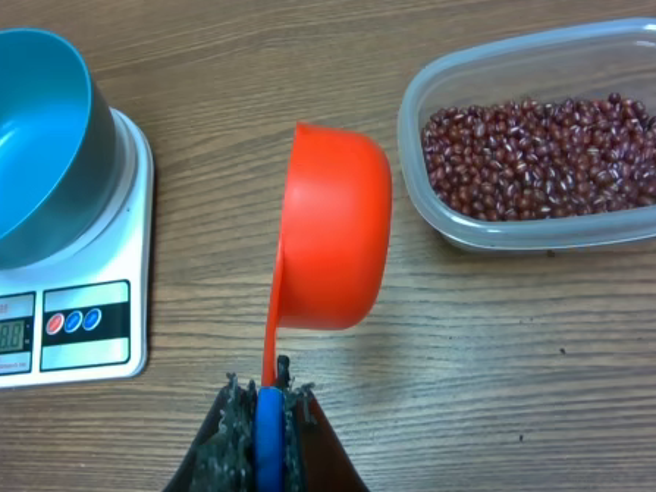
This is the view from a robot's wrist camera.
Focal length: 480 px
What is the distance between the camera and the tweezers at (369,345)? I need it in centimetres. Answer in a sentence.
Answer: I don't see the tweezers anywhere in the frame.
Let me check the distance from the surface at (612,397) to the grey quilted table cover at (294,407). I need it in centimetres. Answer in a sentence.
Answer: I can't see the grey quilted table cover here.
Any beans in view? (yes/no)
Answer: yes
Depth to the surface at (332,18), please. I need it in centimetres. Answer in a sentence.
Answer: Judging by eye, the surface at (332,18) is 39.6 centimetres from the camera.
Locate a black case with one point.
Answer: This photo doesn't show any black case.
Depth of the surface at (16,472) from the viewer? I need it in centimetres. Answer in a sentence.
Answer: From where the picture was taken, the surface at (16,472) is about 29.3 centimetres away.
